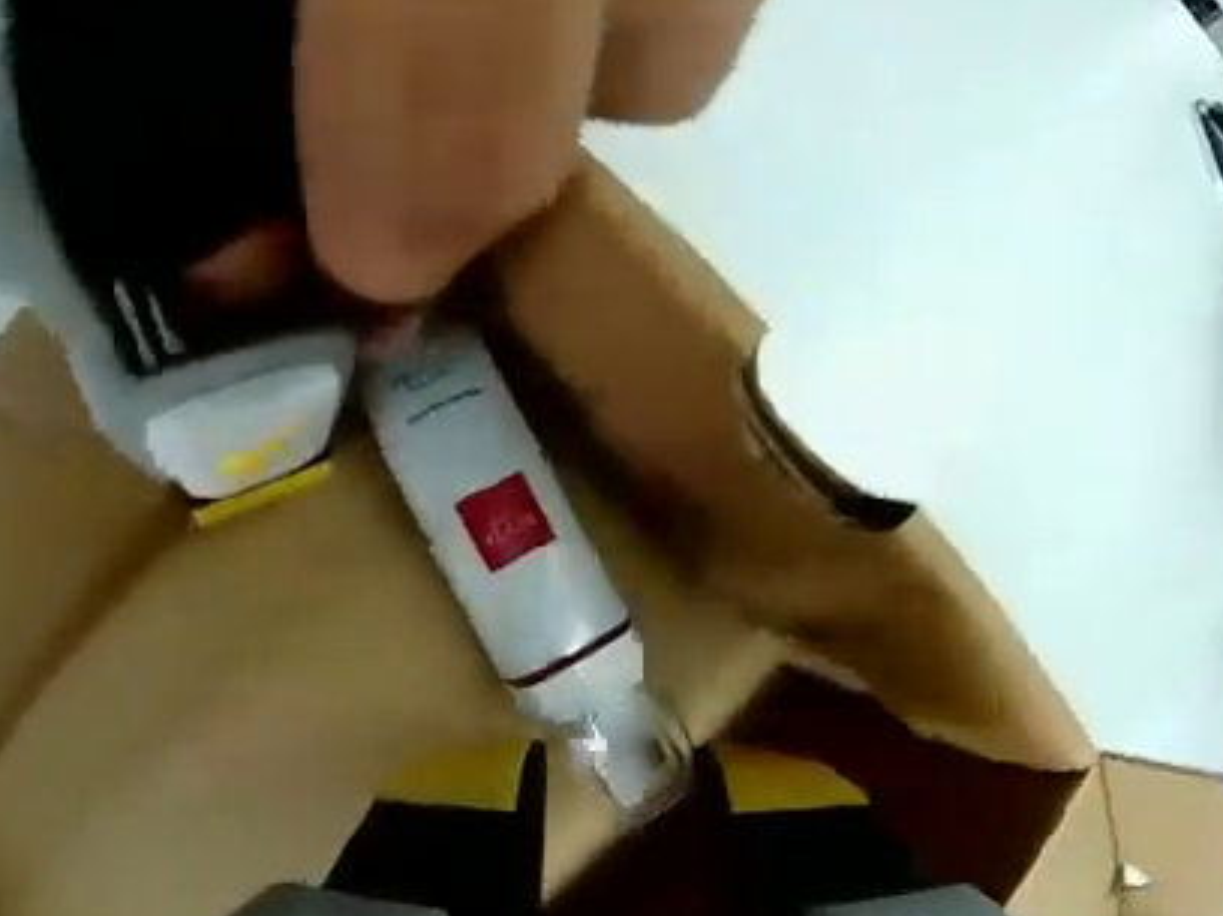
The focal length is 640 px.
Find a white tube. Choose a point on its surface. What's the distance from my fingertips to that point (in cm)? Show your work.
Where the fingertips would meet: pixel (644, 719), depth: about 12.8 cm
White tube: pixel (530, 584), depth: about 12.1 cm
Forward = object depth - fingertip depth = 12.1 - 12.8 = -0.7 cm
Right of the fingertips: about -2.3 cm
Down from the fingertips: about -3.1 cm
Distance = sqrt(forward^2 + right^2 + down^2) = sqrt((-0.7)^2 + (-2.3)^2 + (-3.1)^2) = 3.9 cm
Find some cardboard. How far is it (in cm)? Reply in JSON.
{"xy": [97, 719], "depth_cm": 12.1}
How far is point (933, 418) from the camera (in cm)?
18.3
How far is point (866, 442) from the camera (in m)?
0.176
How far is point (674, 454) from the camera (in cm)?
10.9
